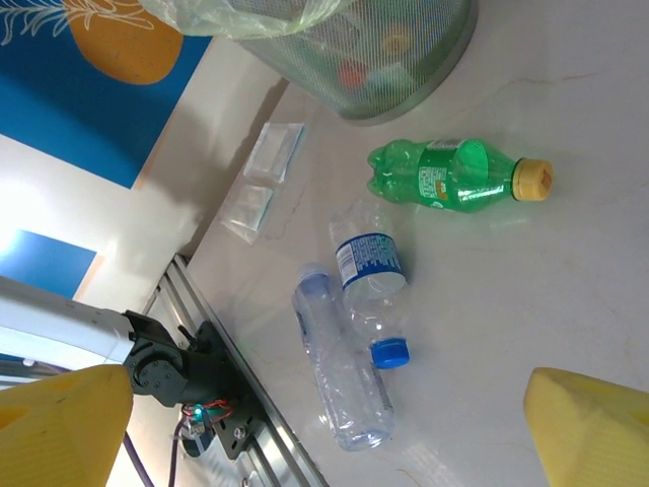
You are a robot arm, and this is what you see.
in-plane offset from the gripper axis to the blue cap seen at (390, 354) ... 0.052 metres to the right, then 0.151 metres down
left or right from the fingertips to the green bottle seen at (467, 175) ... right
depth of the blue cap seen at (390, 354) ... 0.319 metres
